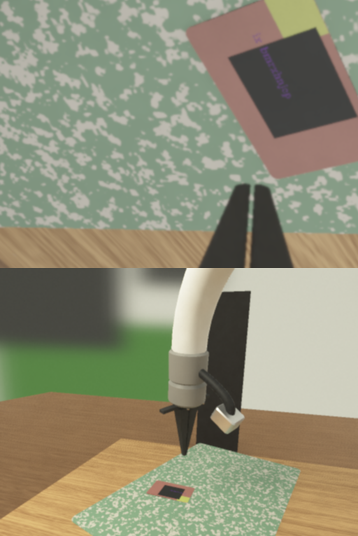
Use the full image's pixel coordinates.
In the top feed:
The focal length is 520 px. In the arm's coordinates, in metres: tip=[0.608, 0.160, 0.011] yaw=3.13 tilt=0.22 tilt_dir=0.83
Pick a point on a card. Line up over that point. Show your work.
Card: pixel (286, 84)
Going straight down, the gripper lands at: (297, 20)
Gap right in the picture ≈ -0.001 m
Gap up in the picture ≈ -0.030 m
Picture right, in the arm's axes = (cos(yaw), sin(yaw)) = (cos(3.13), sin(3.13)) = (-1.000, 0.012)
Picture up, in the arm's axes = (-sin(yaw), cos(yaw)) = (-0.012, -1.000)
Move = gap right * picture right + gap up * picture up = -0.001 * (-1.000, 0.012) + (-0.030) * (-0.012, -1.000) = (0.001, 0.030) m
New position = tip + move = (0.608, 0.160) + (0.001, 0.030) = (0.609, 0.190) m
Length of the move = sqrt(0.001^2 + 0.030^2) = 0.030 m
Lined up already (within 0.02 m)? 0.030 >= 0.02, so no
